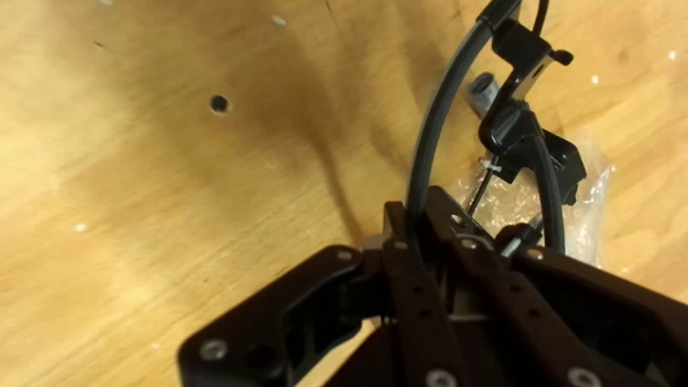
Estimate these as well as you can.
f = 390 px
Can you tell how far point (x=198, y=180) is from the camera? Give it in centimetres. 23.1 cm
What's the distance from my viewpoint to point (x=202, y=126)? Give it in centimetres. 22.3 cm
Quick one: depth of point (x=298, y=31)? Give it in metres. 0.222 m
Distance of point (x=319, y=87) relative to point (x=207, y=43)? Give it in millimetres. 65 mm
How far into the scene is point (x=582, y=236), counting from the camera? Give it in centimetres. 31.5 cm
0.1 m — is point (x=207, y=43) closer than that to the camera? no
